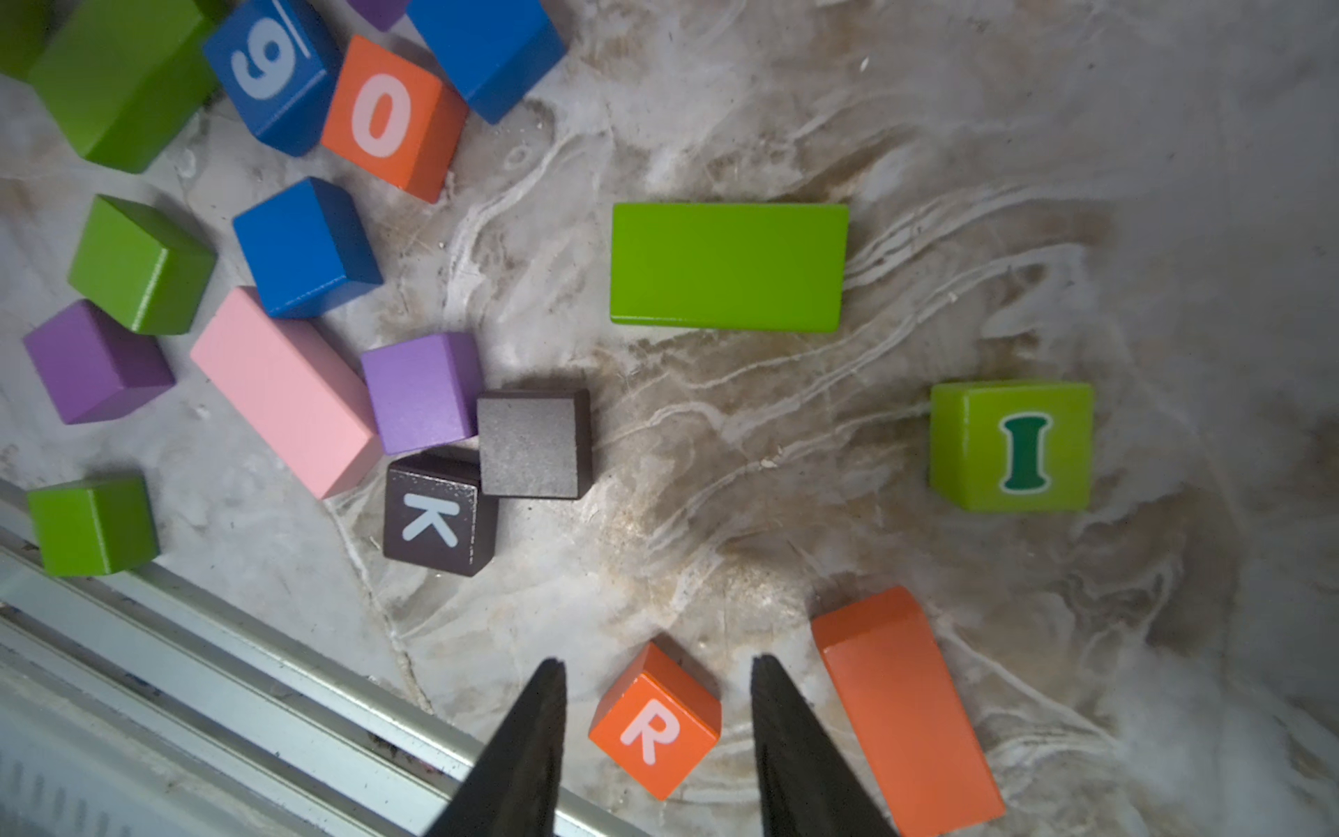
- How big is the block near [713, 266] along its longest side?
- 2 inches
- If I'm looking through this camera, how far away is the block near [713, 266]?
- 5 inches
